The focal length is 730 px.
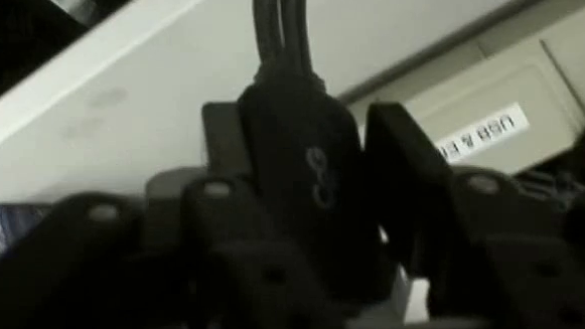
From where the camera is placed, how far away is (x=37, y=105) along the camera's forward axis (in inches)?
12.29

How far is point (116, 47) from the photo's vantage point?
29.5 centimetres

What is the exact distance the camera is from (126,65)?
11.94 inches

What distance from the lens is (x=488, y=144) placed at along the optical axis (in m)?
0.289

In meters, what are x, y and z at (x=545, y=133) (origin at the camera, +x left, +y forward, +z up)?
(-0.092, 0.283, 0.012)

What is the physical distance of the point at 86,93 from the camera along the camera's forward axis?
310 millimetres

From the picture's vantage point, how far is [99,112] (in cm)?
33.0

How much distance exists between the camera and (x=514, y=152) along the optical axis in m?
0.286

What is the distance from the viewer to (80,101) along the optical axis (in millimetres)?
316

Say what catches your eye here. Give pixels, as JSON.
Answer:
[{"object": "black cable", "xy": [300, 129]}]
